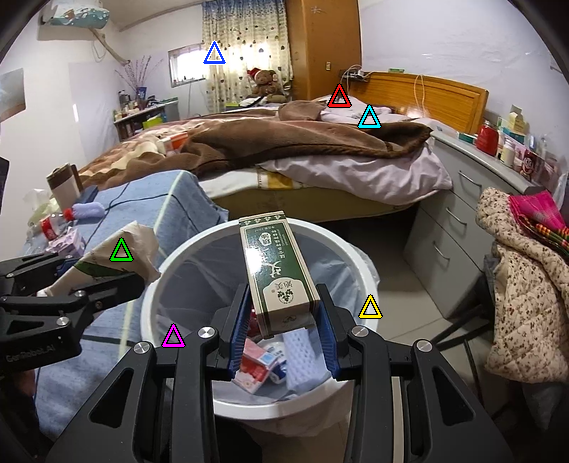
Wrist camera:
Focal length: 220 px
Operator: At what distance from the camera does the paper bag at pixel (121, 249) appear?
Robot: around 10.9 centimeters
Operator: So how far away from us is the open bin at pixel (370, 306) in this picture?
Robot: around 17.9 centimeters
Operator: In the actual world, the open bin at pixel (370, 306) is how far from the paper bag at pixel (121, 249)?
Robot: around 20.1 centimeters
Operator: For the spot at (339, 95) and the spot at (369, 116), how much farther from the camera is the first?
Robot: around 66.4 centimeters
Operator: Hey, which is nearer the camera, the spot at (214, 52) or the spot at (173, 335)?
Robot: the spot at (173, 335)
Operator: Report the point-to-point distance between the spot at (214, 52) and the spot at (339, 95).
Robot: around 154.1 centimeters
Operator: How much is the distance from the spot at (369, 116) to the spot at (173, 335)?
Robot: around 129.6 centimeters
